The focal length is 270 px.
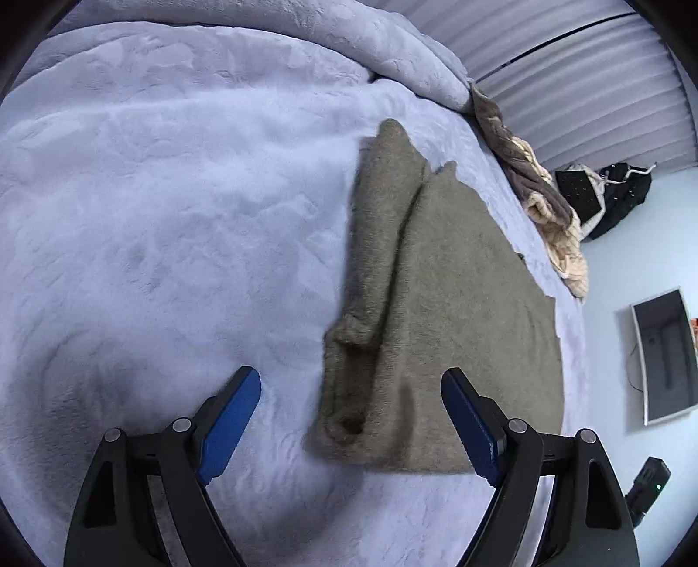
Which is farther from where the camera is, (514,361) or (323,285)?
(514,361)

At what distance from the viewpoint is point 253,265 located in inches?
4.12

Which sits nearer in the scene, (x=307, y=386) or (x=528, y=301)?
(x=307, y=386)

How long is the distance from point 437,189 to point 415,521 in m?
0.24

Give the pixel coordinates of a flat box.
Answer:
(665,353)

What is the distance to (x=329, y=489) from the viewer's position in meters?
0.09

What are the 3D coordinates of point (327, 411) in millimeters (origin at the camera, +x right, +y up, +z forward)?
(-10, -48, 107)

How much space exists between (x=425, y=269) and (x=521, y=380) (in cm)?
17.4

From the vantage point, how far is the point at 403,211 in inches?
6.49

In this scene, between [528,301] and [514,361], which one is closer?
[514,361]

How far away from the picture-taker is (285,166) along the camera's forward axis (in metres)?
0.13

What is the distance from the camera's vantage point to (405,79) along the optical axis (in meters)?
0.28

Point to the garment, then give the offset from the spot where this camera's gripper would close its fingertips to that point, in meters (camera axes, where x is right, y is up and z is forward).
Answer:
(458, 284), offset (0.079, 0.045, 0.056)

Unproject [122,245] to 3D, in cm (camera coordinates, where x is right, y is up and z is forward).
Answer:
(-8.3, 1.9, 7.0)

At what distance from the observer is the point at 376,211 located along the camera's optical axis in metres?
0.14

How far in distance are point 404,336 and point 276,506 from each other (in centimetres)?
9.6

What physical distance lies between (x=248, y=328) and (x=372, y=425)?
6.4cm

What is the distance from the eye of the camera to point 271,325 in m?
0.10

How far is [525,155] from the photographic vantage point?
1.483 feet
